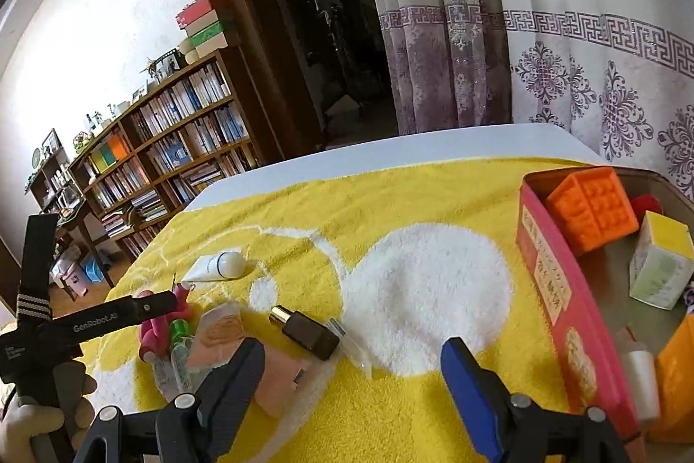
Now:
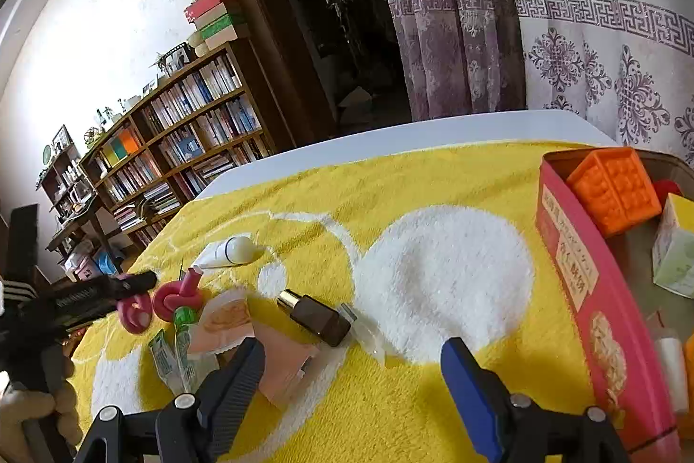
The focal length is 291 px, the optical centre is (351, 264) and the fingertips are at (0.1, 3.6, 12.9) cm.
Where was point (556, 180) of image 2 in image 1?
[535, 201]
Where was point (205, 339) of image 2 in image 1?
[202, 353]
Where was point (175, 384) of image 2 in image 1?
[173, 396]
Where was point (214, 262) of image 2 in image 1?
[206, 275]
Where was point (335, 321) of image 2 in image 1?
[325, 336]
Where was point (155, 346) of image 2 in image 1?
[150, 358]
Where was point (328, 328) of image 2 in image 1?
[318, 343]
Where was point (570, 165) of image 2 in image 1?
[550, 186]
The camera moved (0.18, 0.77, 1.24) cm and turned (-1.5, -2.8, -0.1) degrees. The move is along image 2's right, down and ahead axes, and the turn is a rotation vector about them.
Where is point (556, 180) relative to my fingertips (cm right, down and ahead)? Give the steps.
In image 1: (535, 201)
Lens distortion: too large to triangulate
Depth: about 14.7 cm
Right of the camera: about 13.2 cm
Down from the camera: about -5.4 cm
From the fingertips = (right, down, depth) - fingertips = (13.2, -5.4, 14.7) - (0.1, 3.6, 12.9) = (13.1, -9.0, 1.8) cm
If I closed now, would that point be between the fingertips? no
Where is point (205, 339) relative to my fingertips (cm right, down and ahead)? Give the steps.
In image 1: (202, 353)
Lens distortion: too large to triangulate
Depth: about 16.7 cm
Right of the camera: about -9.5 cm
Down from the camera: about 4.8 cm
From the fingertips = (right, down, depth) - fingertips = (-9.5, 4.8, 16.7) - (0.1, 3.6, 12.9) = (-9.6, 1.2, 3.8) cm
If I closed now, would that point be between the fingertips? no
